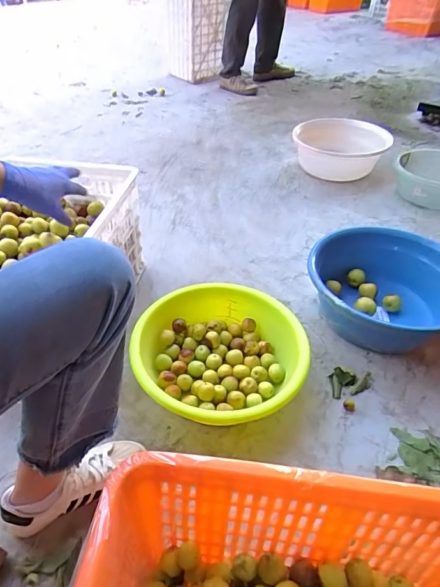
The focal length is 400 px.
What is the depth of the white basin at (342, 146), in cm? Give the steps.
Edges: (293, 139), (393, 139)
Physical size ~ 38.6 cm
Apparent size = 393 - 293 = 100 px
Depth = focal length * physical size / apparent size = 400 * 38.6 / 100 = 154.4 cm
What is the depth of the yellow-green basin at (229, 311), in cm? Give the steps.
Edges: (129, 354), (310, 354)
Physical size ~ 37.5 cm
Apparent size = 310 - 129 = 181 px
Depth = focal length * physical size / apparent size = 400 * 37.5 / 181 = 82.9 cm
